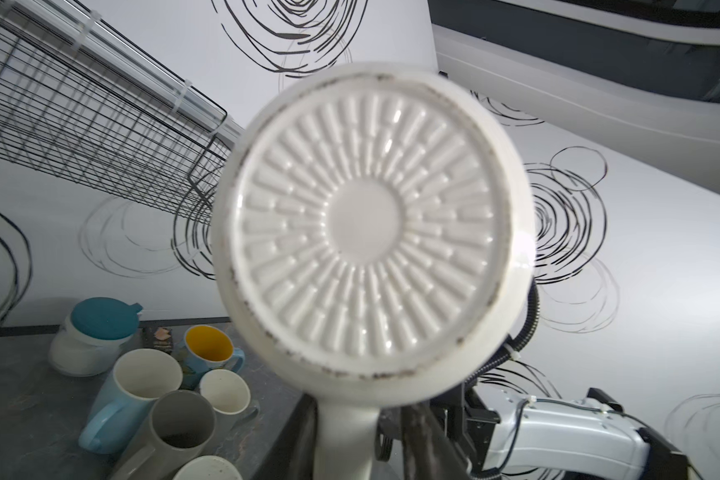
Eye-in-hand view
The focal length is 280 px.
(1) To aim at the white glazed ceramic mug @ <374, 236>, where should the TCP go, across and up or down?
Solution: Right: 0.4 cm, up: 5.6 cm
(2) what's the forward distance to the pale grey mug @ <162, 446> from the fingertips along the tool axis
Solution: Roughly 11.9 cm
(3) find the forward offset of the light blue mug @ <145, 375> from the fingertips along the tool axis
Solution: Roughly 20.3 cm
(4) Which way, and how far, should the hand shift sideways to be centered on the light blue mug @ <145, 375>?
Solution: Left: 29.4 cm
